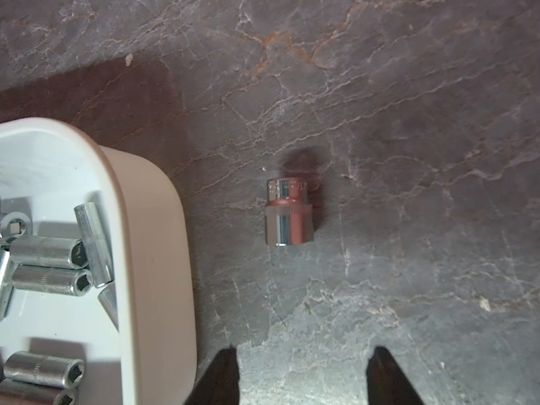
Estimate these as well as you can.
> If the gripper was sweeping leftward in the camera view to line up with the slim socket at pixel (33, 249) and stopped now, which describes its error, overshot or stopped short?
stopped short
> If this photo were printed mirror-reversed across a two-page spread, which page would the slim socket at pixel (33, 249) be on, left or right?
right
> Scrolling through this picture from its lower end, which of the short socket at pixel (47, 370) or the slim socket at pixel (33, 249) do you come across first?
the short socket
